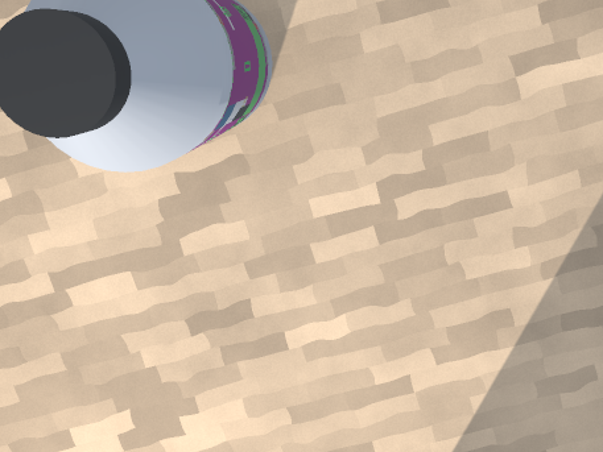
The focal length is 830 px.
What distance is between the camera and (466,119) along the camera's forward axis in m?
0.366

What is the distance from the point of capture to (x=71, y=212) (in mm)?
391

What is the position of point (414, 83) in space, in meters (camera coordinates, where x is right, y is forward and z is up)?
(0.050, 0.365, 0.063)

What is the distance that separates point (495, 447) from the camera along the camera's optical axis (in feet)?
1.305

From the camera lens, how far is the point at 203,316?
0.396 meters

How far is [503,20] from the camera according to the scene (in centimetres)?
35.6

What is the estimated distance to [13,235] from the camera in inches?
15.59

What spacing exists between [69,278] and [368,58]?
0.562 ft

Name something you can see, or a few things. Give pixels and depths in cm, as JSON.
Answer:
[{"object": "bottle", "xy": [128, 65], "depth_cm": 21.4}]

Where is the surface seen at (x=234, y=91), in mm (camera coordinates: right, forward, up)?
(-22, 277, 44)

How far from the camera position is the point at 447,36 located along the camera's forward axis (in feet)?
1.179

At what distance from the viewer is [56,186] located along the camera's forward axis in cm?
38.9
